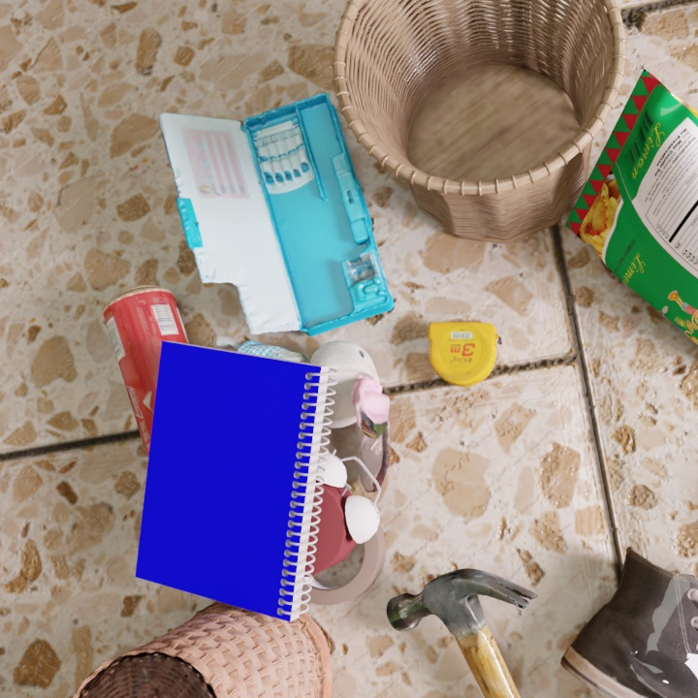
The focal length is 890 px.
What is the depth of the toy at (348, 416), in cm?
81.9
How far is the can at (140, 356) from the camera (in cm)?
83.5
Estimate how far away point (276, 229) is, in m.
0.81
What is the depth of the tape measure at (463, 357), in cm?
82.4
